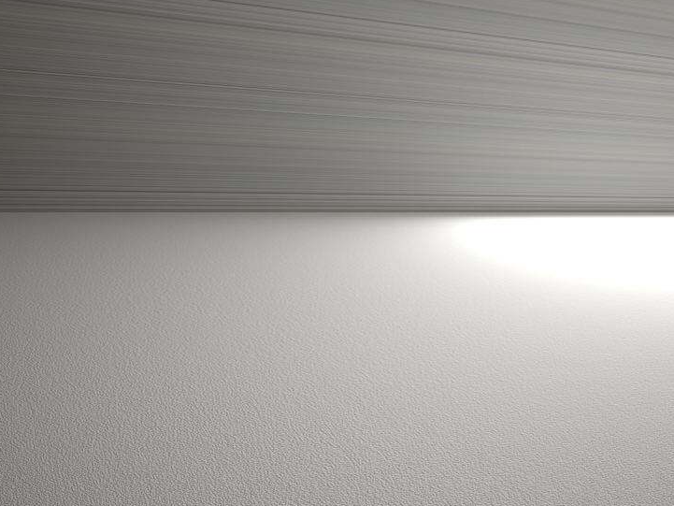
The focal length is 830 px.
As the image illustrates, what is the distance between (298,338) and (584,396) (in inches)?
30.9

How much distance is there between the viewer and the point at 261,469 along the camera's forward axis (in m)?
1.61

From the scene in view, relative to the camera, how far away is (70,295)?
100 inches

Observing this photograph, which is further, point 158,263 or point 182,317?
point 158,263

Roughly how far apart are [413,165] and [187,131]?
120 cm

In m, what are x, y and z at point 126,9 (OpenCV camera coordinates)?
(-0.89, -1.03, 3.51)

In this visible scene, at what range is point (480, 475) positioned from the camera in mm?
1648

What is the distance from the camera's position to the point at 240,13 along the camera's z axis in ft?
12.2

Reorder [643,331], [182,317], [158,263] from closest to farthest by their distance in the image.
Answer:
[182,317] < [643,331] < [158,263]

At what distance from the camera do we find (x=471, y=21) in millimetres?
4215

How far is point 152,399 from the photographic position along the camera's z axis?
1876 mm

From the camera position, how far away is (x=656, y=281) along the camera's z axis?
332 cm

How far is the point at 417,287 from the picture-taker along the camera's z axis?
2.94 meters

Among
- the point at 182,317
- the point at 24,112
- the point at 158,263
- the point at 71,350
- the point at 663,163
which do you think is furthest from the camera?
the point at 663,163

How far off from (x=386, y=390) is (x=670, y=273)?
199 centimetres

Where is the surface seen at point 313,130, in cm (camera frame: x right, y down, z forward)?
(-11, -60, 401)

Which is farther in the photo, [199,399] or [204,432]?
[199,399]

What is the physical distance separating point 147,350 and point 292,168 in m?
1.98

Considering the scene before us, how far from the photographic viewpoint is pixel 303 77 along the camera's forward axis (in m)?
3.92

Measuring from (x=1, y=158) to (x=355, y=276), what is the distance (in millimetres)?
1585

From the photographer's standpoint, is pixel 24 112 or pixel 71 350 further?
pixel 24 112

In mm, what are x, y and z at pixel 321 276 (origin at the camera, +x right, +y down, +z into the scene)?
(-55, 82, 2977)

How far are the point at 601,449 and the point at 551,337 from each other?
0.75 meters
